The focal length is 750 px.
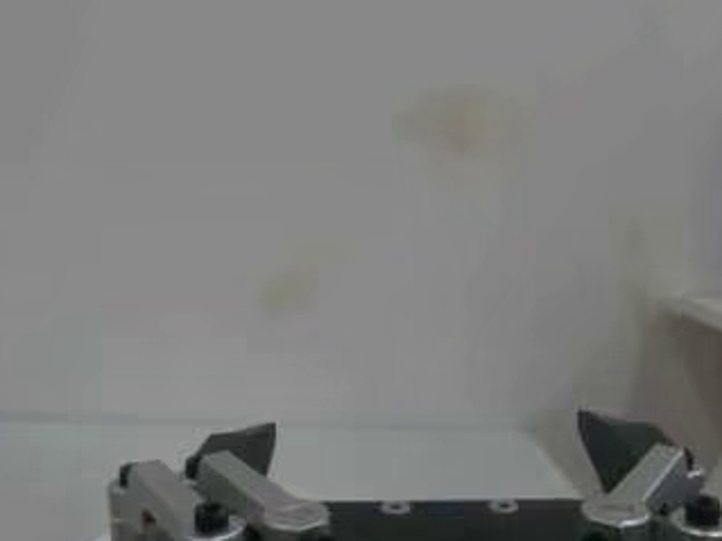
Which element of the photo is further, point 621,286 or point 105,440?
point 621,286

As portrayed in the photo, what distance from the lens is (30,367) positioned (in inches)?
29.19

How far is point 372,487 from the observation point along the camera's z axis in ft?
2.058

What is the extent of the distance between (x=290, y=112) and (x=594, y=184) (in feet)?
1.042

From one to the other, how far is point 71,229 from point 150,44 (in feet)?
0.631

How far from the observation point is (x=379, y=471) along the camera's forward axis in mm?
660

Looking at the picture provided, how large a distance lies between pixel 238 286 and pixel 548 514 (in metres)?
0.605

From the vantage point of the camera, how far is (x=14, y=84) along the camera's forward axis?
2.331ft

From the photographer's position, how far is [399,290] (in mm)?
760

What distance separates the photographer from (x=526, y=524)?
0.526 ft

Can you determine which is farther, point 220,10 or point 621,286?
point 621,286

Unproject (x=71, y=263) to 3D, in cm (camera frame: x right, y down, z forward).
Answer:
(-27.8, -0.7, 73.1)

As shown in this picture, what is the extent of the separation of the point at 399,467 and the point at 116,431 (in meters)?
0.273

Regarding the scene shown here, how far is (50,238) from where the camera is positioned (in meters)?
0.727

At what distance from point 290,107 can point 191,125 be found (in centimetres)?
9.7

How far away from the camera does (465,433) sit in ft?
2.504

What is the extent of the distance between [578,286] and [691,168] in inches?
6.79

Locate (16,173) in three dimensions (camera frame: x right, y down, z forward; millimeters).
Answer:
(-326, -92, 720)

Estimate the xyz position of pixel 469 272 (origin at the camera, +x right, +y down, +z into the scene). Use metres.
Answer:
(0.112, 0.002, 0.764)

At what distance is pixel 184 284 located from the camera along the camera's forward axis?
742 millimetres
